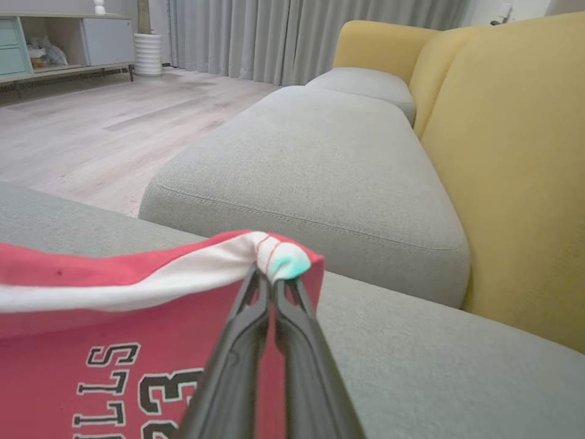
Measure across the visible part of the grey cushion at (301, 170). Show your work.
Real span: about 50.7 cm
Opposite edges: (198, 142), (456, 214)
Apparent span = sqrt((456 - 198)^2 + (214 - 142)^2) = 268 px
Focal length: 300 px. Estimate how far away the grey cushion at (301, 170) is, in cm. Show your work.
Depth = focal length * real span / apparent span = 300 * 50.7 / 268 = 56.8 cm
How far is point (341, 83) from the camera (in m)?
1.605
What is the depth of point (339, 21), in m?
2.874
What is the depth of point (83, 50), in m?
2.188
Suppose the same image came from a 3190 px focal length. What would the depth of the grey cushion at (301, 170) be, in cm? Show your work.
Depth = focal length * real span / apparent span = 3190 * 50.7 / 268 = 603.5 cm
